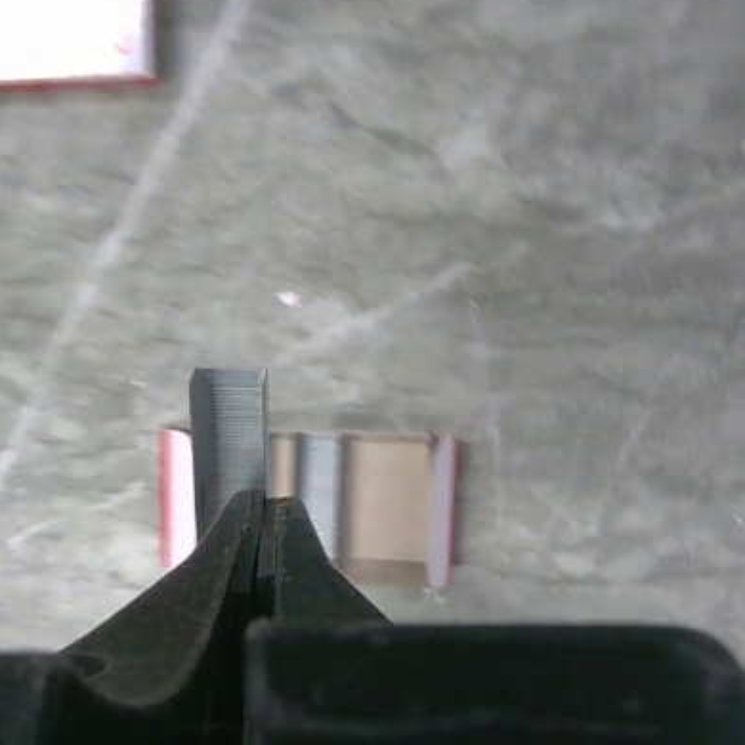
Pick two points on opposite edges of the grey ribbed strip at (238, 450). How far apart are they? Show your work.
True size ≈ 1.3 cm
Edge pixels: (193, 452), (267, 450)
Size in pixels = √((267 − 193)² + (452 − 450)²) = 74 px
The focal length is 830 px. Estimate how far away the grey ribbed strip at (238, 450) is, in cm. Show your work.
Depth = focal length × true size / size in pixels = 830 × 1.3 / 74 = 14.6 cm
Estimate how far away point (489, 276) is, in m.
0.21
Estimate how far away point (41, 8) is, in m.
0.21
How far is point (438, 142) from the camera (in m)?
0.21
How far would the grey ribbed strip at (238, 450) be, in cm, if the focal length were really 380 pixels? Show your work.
Depth = focal length × true size / size in pixels = 380 × 1.3 / 74 = 6.7 cm
